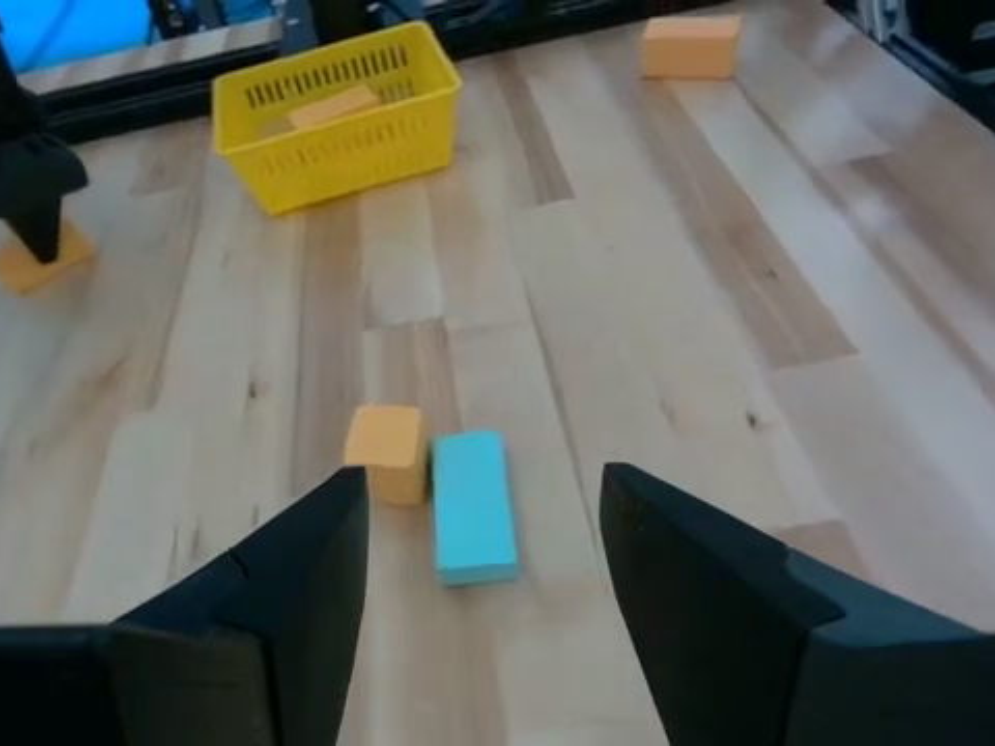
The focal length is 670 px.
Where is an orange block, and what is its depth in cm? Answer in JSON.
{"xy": [689, 44], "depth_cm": 44.9}
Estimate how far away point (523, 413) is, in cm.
30.3
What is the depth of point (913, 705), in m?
0.046
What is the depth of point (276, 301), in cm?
38.4
